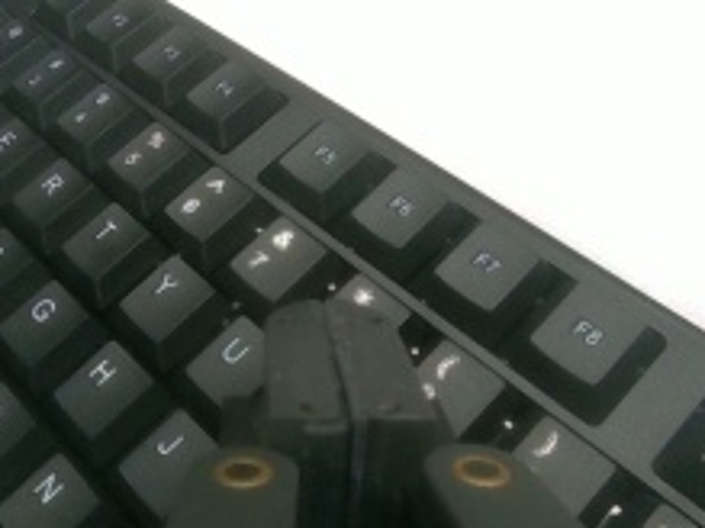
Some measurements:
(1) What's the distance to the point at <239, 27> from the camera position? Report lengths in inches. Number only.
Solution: 7.6
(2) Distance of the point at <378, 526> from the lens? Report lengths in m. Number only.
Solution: 0.076
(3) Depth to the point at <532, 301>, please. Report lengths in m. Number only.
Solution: 0.120
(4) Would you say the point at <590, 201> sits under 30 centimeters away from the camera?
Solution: yep
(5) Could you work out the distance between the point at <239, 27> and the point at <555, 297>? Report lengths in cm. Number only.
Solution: 12.1
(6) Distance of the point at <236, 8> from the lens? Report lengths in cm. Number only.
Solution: 19.8
